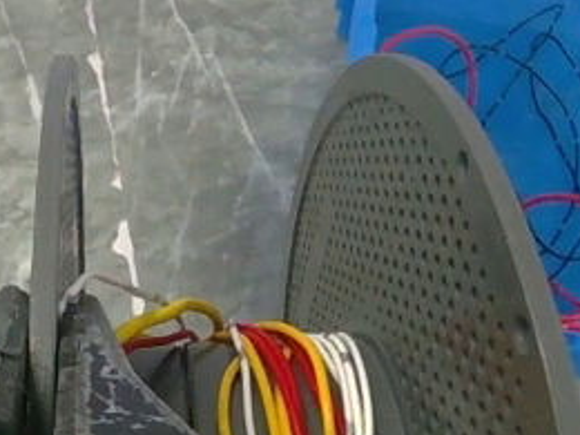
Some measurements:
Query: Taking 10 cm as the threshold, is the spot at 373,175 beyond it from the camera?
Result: Yes
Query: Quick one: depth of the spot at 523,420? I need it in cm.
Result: Looks like 13.5 cm.
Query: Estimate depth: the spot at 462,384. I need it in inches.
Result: 5.9 in or so.
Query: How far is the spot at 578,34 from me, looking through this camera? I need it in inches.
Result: That's 22.3 in.
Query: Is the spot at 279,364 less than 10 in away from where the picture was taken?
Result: Yes
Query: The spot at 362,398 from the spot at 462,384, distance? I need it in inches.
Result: ~0.9 in
